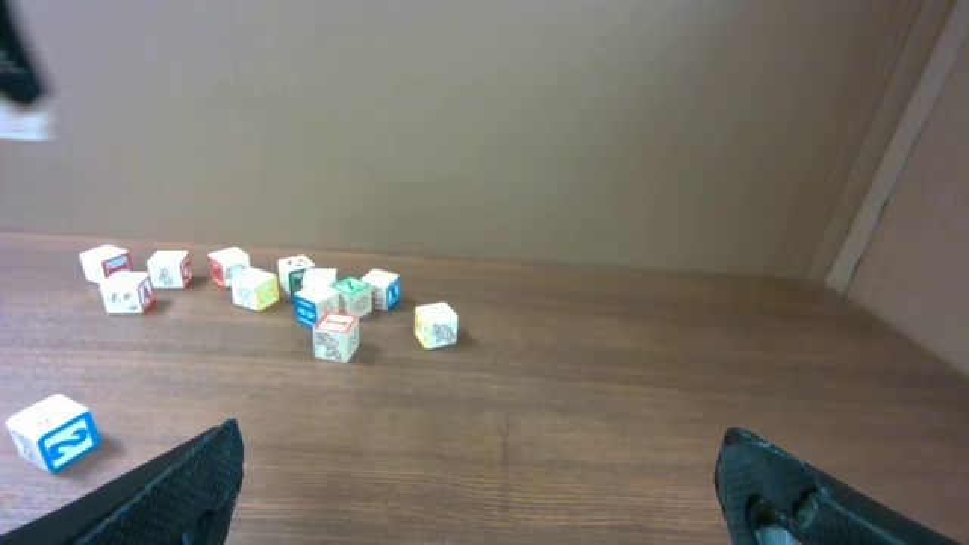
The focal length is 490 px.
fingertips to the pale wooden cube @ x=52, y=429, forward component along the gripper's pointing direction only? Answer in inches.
5.9 inches in the pointing direction.
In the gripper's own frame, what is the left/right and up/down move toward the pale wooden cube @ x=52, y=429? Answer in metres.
You'd move 0.255 metres to the left and 0.134 metres down.
